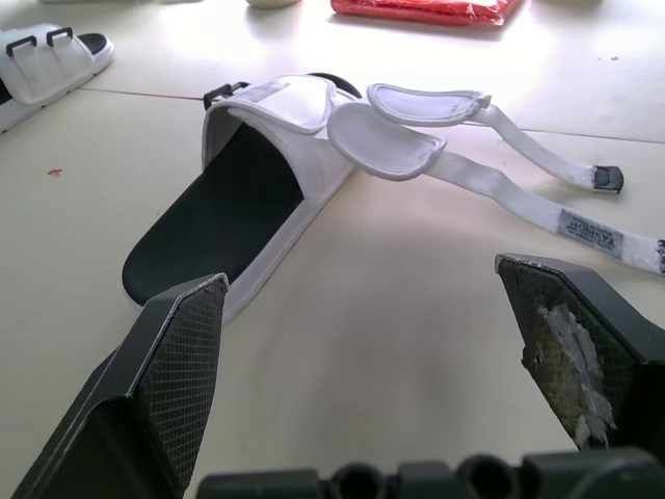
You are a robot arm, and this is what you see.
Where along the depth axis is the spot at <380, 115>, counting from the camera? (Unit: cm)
around 18.9 centimetres
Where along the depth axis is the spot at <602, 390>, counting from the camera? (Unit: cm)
around 6.4 centimetres
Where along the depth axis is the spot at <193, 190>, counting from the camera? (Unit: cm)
around 24.2 centimetres
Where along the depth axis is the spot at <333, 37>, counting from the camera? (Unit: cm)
around 41.1 centimetres
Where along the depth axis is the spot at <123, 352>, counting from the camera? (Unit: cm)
around 6.4 centimetres
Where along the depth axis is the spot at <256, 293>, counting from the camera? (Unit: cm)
around 20.8 centimetres
